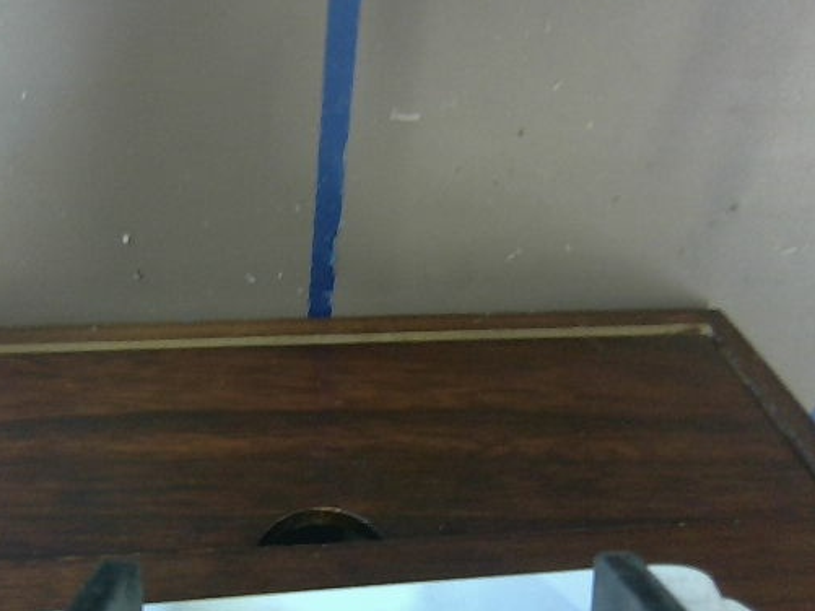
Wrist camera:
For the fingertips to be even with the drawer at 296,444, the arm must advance 95 millimetres.
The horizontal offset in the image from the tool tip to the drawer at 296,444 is 17 millimetres to the left.
